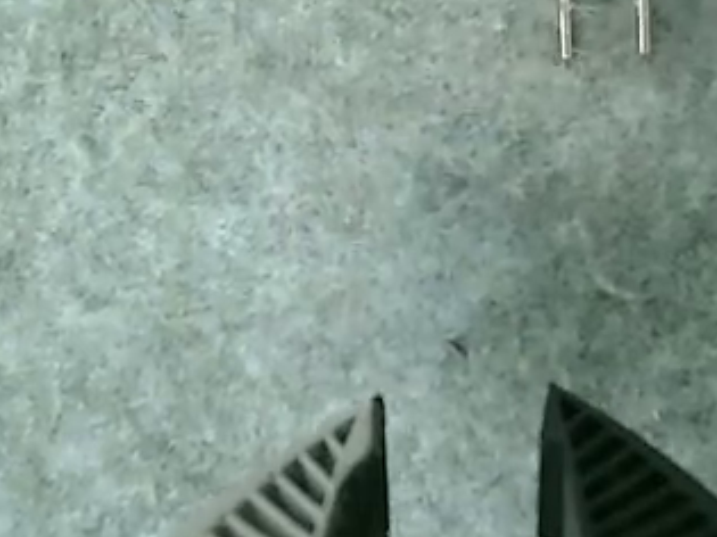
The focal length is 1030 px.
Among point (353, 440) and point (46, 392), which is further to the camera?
point (46, 392)

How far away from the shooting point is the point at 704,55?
135mm

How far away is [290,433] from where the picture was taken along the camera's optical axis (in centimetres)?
14.3

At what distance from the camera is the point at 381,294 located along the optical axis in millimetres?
142

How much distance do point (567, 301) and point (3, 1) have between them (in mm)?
89

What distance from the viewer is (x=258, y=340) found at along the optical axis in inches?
5.69

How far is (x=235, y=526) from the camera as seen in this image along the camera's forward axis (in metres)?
0.099

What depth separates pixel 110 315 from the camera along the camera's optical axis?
14.8 centimetres

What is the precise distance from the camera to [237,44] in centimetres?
14.6

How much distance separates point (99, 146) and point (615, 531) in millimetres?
90

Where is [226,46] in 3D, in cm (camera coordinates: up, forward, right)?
(3.1, 14.6, -1.8)

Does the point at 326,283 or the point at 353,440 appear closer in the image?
the point at 353,440

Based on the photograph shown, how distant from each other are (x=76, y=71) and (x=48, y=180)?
0.052 ft

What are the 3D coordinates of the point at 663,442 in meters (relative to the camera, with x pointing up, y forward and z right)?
(-0.023, 0.134, 0.040)

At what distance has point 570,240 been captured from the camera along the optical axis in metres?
0.137

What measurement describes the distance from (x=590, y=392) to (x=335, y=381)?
0.113 feet

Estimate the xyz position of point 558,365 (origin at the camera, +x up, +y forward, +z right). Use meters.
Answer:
(-0.013, 0.137, 0.027)

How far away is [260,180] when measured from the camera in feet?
0.476

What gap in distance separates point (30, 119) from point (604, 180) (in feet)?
0.264

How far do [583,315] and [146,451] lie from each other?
0.062 m

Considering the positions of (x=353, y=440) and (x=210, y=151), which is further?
(x=210, y=151)
